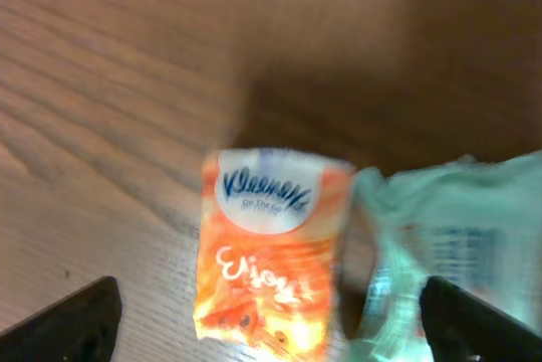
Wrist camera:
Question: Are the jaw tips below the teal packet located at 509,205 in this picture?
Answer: yes

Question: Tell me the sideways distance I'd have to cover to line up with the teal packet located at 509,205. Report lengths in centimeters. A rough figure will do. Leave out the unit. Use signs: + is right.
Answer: +9

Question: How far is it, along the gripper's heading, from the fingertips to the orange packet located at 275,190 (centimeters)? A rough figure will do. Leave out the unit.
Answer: 2

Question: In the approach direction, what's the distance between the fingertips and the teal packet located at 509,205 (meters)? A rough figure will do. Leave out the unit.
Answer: 0.03

